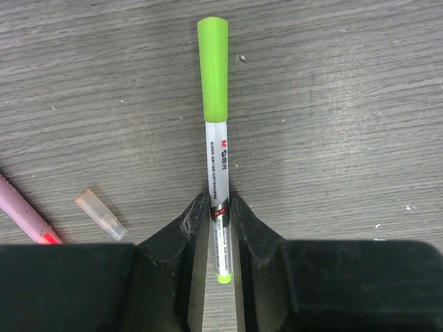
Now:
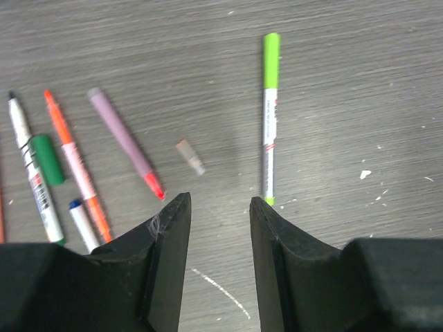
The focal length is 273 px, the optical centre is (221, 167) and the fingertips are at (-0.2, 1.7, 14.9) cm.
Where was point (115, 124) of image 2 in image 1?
out of view
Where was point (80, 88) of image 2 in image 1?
out of view
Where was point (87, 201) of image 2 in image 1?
out of view
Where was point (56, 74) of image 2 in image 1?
out of view
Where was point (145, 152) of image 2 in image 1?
[36, 203]
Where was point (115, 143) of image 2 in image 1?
out of view
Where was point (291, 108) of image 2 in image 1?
[262, 146]
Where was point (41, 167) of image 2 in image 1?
out of view
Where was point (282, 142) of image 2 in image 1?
[246, 195]
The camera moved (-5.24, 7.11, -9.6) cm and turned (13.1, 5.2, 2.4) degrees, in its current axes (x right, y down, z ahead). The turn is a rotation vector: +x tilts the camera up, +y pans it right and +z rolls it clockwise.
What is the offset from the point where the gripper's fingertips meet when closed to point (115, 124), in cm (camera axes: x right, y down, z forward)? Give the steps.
Same point in image 1: out of view, so can't triangulate
Estimated depth ≈ 21.7 cm
Right of the camera = (x - centre x) × depth / focal length = (115 - 221) × 21.7 / 273 = -8.4 cm
Down from the camera = (y - centre y) × depth / focal length = (124 - 167) × 21.7 / 273 = -3.4 cm
From the fingertips = (right, down, depth) - fingertips = (-8.4, -3.4, 21.7) - (-0.2, 1.7, 14.9) = (-8.2, -5.1, 6.8) cm
If I closed now, would that point be between the fingertips? no
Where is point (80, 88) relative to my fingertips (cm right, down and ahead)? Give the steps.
Same point in image 1: out of view, so can't triangulate
Estimated depth ≈ 21.9 cm
Right of the camera ≈ -11.5 cm
Down from the camera ≈ -6.4 cm
From the fingertips = (right, down, depth) - fingertips = (-11.5, -6.4, 21.9) - (-0.2, 1.7, 14.9) = (-11.3, -8.1, 7.0) cm
If I closed now, would that point be between the fingertips? no
